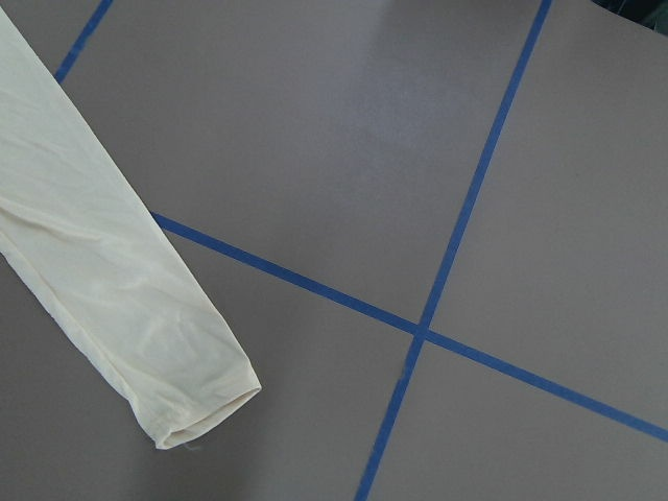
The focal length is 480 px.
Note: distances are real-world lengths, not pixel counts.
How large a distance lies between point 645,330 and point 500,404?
15.9 cm

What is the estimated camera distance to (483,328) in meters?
0.44

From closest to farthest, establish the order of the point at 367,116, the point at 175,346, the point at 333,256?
the point at 175,346, the point at 333,256, the point at 367,116

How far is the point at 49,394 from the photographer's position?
1.309ft

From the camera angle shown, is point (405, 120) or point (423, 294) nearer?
point (423, 294)

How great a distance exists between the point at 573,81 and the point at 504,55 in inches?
2.97

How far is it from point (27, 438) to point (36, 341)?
0.08 m

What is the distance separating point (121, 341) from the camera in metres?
0.41

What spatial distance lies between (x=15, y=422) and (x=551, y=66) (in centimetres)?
59.3

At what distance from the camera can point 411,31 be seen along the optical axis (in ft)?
1.60

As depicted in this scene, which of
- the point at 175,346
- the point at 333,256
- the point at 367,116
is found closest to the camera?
the point at 175,346

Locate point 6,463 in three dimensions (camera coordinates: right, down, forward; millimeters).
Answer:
(-264, 173, 385)

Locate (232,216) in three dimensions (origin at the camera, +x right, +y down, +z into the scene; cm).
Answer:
(-9.4, -2.9, 43.8)

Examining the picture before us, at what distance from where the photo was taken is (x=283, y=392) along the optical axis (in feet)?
1.36

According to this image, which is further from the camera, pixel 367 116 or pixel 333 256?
pixel 367 116

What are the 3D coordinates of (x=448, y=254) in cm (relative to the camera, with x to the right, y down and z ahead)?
(10.5, 0.5, 44.8)

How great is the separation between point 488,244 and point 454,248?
0.110 ft

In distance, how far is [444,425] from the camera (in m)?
0.42

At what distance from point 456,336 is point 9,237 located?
1.321 ft

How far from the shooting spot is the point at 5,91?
44.1 cm

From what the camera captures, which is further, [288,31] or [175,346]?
[288,31]

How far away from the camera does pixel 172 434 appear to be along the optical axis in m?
0.39

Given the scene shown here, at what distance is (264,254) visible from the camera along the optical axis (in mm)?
435
